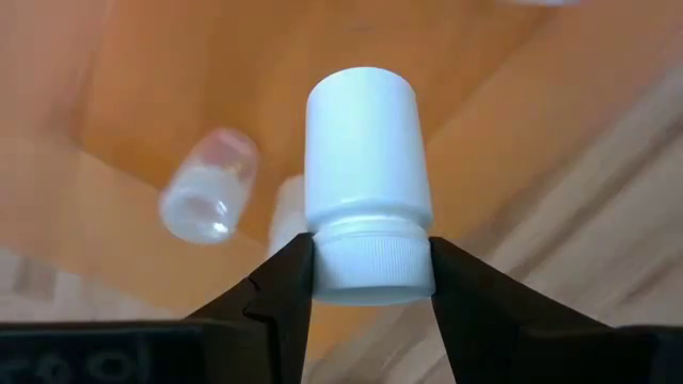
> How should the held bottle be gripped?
Gently but firmly, without crushing it
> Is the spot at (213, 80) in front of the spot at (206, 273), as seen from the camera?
yes
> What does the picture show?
A black gripper holds a white bottle with a ribbed cap above a blurry orange-brown surface where other small containers lie.
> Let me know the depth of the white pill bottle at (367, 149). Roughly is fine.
10 cm
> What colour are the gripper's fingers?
Black
